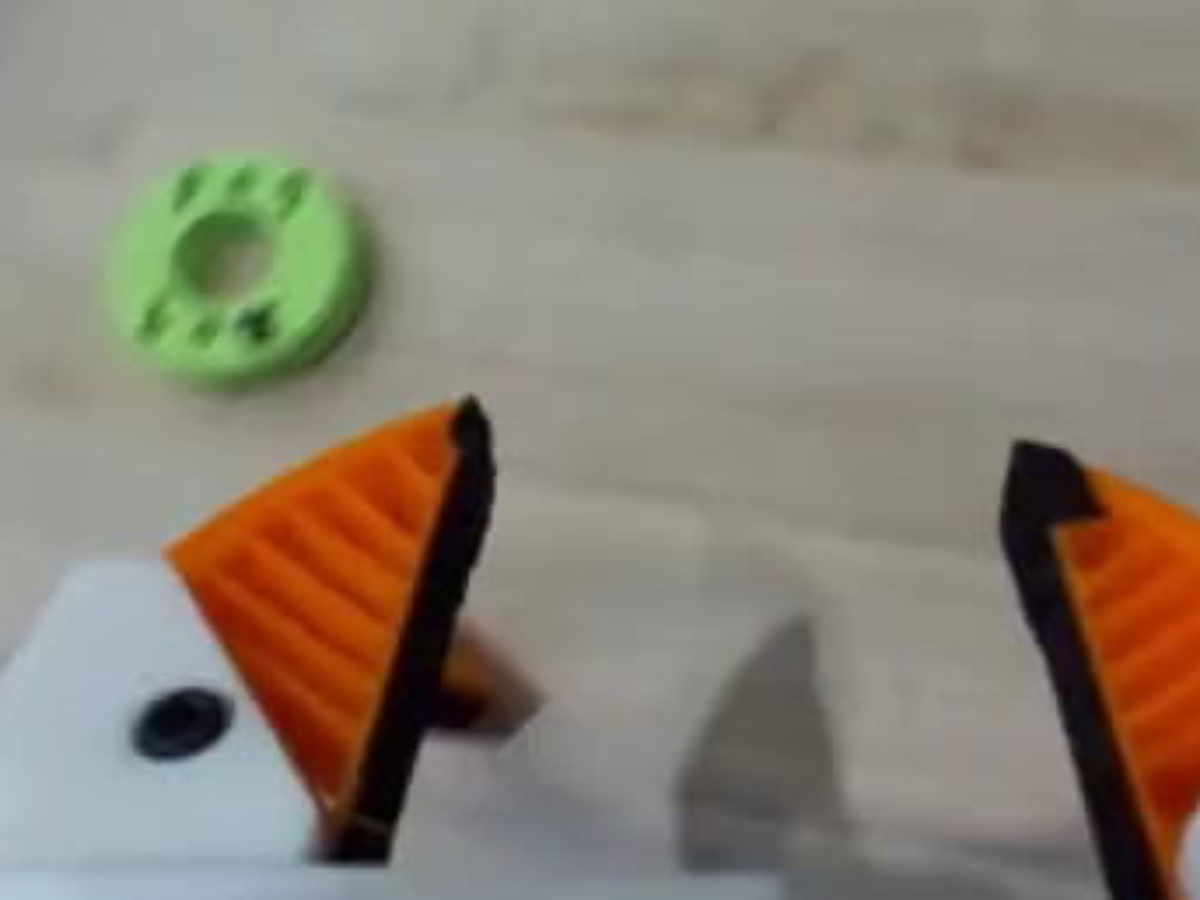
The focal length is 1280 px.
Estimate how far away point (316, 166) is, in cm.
47.1
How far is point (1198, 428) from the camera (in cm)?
40.3
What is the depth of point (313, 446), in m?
0.43
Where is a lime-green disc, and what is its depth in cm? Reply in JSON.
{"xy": [236, 264], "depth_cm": 45.8}
